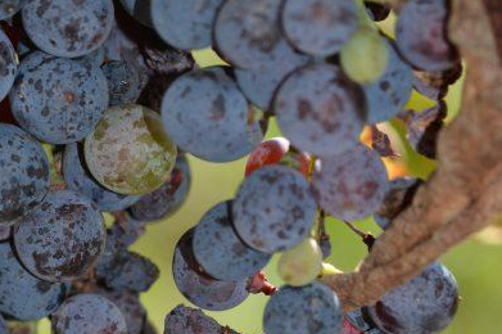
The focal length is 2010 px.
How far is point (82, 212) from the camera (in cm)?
27.0
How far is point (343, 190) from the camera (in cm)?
24.7
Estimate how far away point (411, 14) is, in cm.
23.4
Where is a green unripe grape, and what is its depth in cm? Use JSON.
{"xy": [130, 150], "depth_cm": 26.6}
